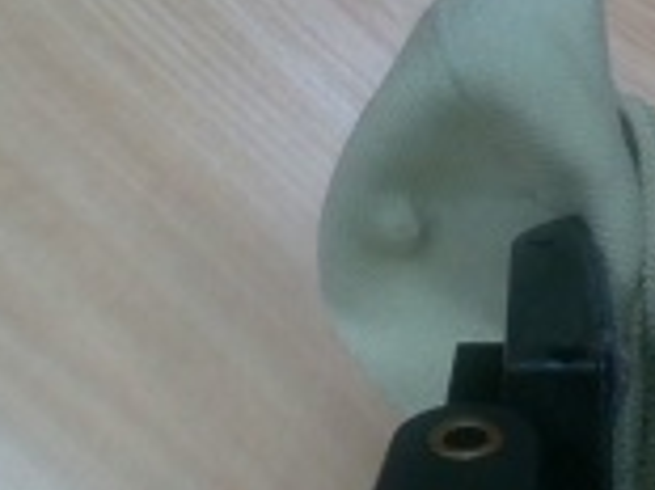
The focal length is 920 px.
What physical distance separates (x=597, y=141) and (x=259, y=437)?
0.101m

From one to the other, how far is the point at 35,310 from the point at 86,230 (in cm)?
1.9

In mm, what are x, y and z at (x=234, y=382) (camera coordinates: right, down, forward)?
(-17, 27, 191)

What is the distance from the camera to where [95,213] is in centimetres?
21.0

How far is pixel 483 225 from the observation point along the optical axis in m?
0.128

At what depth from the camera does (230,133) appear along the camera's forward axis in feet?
0.704

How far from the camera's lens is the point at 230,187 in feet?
0.685

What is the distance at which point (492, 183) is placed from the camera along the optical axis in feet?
0.404

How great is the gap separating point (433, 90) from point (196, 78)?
111mm

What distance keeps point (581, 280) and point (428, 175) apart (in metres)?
0.043

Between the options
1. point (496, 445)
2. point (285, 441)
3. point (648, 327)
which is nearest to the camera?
point (496, 445)

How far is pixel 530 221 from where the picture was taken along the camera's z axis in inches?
4.81

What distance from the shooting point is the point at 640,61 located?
0.211 meters

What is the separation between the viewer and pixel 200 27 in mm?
227

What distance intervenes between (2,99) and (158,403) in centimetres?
8.1

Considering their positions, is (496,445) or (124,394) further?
(124,394)

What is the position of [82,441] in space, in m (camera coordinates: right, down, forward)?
(-0.045, 0.038, 0.190)

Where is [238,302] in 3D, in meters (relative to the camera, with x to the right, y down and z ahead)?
(-0.017, 0.012, 0.198)

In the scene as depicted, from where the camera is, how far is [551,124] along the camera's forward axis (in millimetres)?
113

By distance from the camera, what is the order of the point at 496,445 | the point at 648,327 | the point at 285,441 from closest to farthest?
the point at 496,445 < the point at 648,327 < the point at 285,441

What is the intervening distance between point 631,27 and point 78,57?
0.425 ft

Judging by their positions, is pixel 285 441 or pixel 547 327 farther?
pixel 285 441
